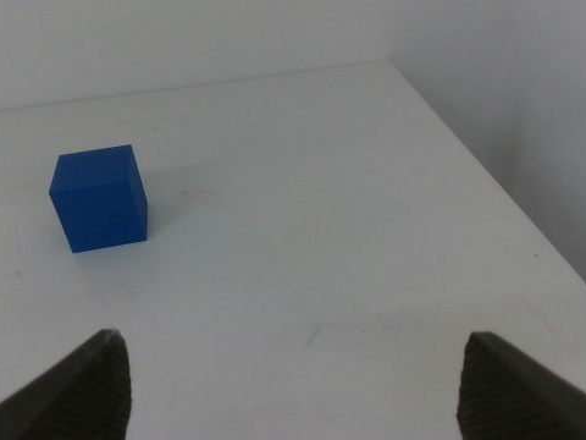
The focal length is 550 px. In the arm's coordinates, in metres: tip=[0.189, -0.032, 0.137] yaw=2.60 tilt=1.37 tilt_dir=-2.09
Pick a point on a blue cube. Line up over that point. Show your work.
Blue cube: at (99, 197)
Going straight down, the gripper lands: below the picture
Gap right in the picture ≈ -0.123 m
Gap up in the picture ≈ 0.230 m
Picture right, in the arm's axes = (cos(yaw), sin(yaw)) = (cos(2.60), sin(2.60)) = (-0.857, 0.516)
Picture up, in the arm's axes = (-sin(yaw), cos(yaw)) = (-0.516, -0.857)
Move = gap right × picture right + gap up × picture up = -0.123 × (-0.857, 0.516) + 0.230 × (-0.516, -0.857) = (-0.013, -0.261) m
Target = tip + move = (0.189, -0.032) + (-0.013, -0.261) = (0.176, -0.293) m
Distance to move = √((-0.013)² + (-0.261)²) = 0.261 m
Lined up to begin with (within 0.02 m)? 0.261 ≥ 0.02, so no
